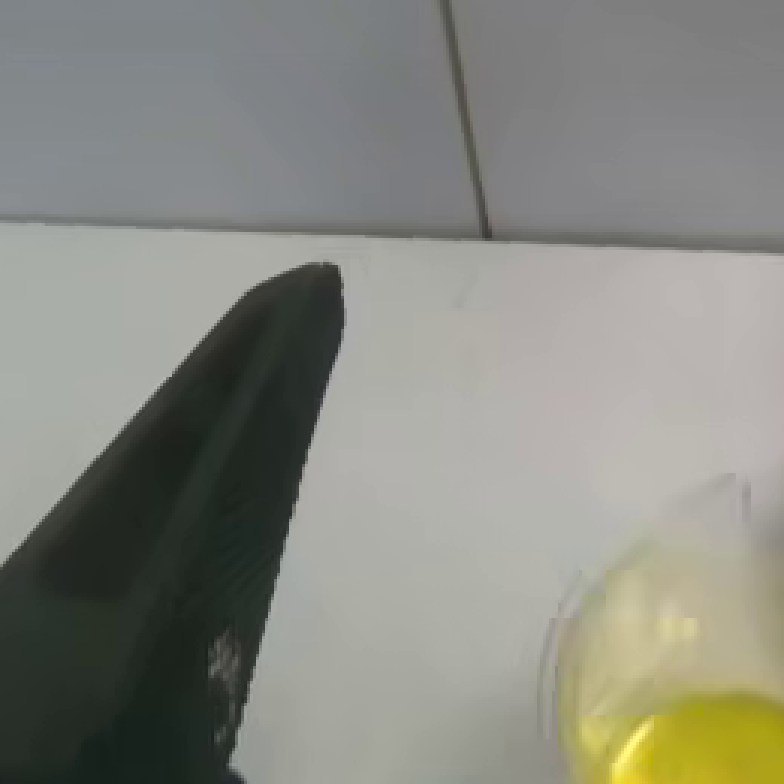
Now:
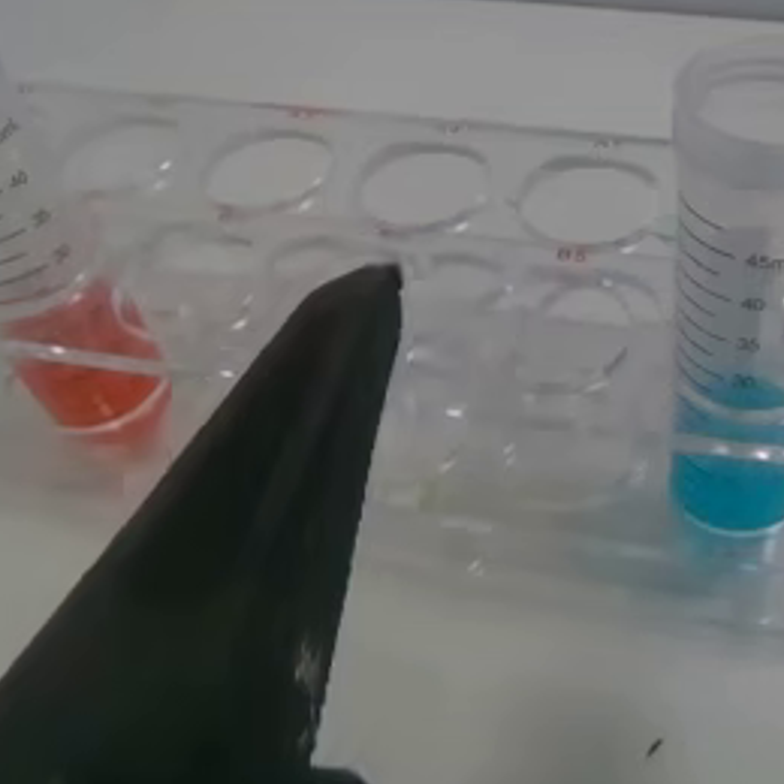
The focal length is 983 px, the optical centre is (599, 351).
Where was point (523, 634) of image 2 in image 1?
out of view
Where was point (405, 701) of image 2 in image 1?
out of view
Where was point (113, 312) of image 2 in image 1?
out of view
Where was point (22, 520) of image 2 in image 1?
out of view
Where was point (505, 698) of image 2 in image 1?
out of view
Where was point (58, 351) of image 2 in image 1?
out of view
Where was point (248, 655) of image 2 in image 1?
on the gripper
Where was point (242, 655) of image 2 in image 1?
on the gripper
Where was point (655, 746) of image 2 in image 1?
out of view
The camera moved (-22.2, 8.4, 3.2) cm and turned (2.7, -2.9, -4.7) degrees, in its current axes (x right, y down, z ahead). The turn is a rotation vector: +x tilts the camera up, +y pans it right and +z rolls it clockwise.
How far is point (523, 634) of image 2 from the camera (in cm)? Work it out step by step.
Match in image 1: out of view, so can't triangulate
Depth ≈ 21.9 cm
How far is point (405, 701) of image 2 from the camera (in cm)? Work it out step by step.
Match in image 1: out of view, so can't triangulate
Depth ≈ 20.9 cm
